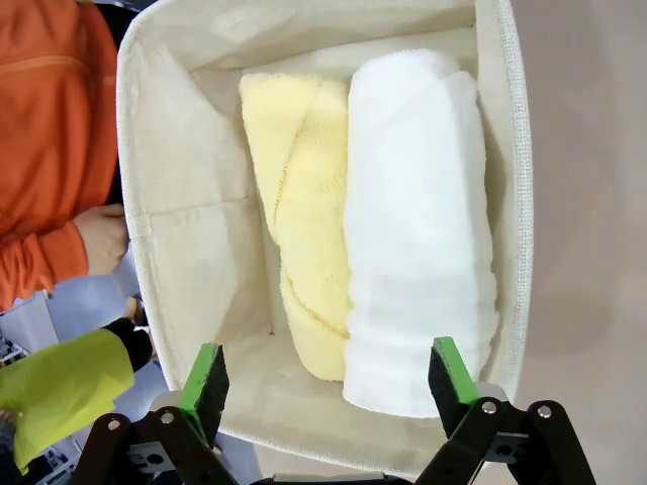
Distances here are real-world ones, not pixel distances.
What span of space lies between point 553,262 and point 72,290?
100.72 inches

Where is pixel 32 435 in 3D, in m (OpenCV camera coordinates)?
(-1.039, 0.673, 0.889)

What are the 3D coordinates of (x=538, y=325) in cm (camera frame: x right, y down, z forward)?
(17.6, 6.3, 25.8)

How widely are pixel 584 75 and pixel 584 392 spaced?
26.6 centimetres

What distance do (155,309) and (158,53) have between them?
17.7 cm

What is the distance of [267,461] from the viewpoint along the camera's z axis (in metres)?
0.425

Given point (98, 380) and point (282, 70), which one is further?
point (98, 380)

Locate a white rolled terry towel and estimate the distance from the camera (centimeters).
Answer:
(420, 232), 18.5 centimeters

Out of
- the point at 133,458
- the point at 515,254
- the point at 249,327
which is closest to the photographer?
the point at 133,458

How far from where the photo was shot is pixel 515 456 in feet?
0.308

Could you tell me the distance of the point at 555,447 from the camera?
78 millimetres

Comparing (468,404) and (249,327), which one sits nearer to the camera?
(468,404)

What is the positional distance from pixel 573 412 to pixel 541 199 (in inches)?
7.99

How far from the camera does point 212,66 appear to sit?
0.838 ft

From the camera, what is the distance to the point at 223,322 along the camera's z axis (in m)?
0.277

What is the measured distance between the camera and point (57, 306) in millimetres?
2183

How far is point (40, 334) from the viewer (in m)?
2.246

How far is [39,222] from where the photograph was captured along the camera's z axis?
0.375 m
